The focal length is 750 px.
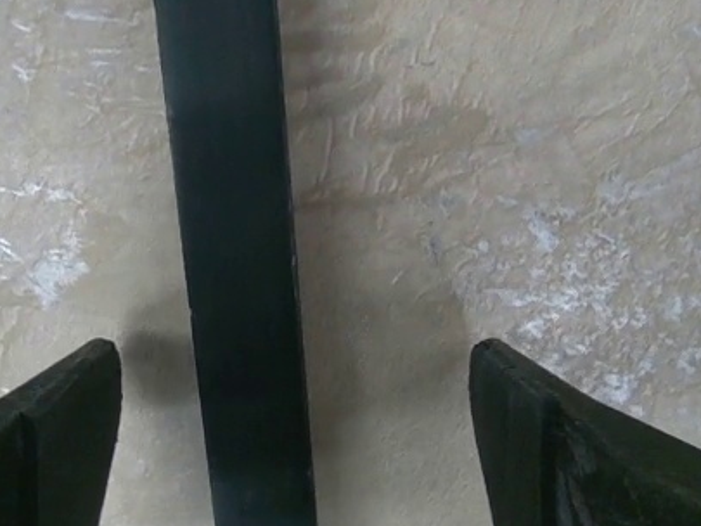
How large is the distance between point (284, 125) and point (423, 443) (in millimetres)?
76

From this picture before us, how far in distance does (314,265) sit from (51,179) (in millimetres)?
55

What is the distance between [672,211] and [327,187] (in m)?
0.07

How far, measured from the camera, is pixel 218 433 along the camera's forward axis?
0.14 metres

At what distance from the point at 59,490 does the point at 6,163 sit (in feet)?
0.22

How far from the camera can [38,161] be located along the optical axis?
144 mm

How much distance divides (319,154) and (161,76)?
0.03 m

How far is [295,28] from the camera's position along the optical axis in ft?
0.46

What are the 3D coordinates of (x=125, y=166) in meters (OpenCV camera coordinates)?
(-0.044, -0.019, 0.145)

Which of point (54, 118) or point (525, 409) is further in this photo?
point (54, 118)

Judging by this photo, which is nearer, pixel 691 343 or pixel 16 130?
pixel 16 130

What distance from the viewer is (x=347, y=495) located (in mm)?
166

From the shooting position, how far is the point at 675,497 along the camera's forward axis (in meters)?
0.07

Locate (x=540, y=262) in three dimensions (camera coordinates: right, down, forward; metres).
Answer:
(0.038, 0.000, 0.156)

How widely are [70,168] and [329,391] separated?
7.0 cm

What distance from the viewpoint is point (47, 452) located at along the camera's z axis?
0.10m

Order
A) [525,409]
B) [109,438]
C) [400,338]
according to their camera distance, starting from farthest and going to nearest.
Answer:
[400,338] → [109,438] → [525,409]

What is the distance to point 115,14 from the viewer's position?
0.14 meters

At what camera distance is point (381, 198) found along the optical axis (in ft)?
0.49

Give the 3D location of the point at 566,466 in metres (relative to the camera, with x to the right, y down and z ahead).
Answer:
(0.028, 0.026, 0.099)

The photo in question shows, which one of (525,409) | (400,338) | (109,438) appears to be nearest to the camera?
(525,409)

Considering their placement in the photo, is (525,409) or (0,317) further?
(0,317)

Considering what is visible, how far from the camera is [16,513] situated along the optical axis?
9.3cm
